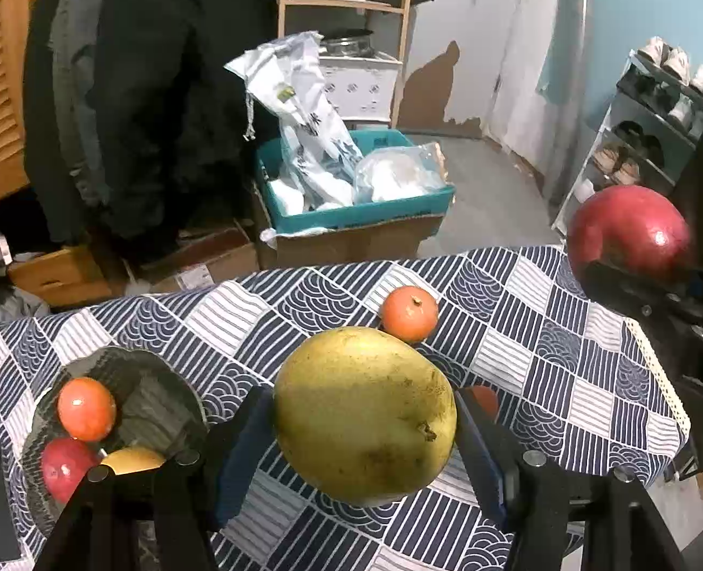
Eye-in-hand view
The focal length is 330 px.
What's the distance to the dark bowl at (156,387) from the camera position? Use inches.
Around 11.5 in.
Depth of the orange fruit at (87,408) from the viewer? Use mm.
I'd say 225 mm.
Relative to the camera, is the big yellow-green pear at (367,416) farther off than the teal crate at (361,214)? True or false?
false
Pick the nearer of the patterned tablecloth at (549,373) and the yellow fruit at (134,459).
The yellow fruit is in front.
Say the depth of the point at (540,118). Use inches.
55.3 in.
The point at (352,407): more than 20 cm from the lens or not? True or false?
false
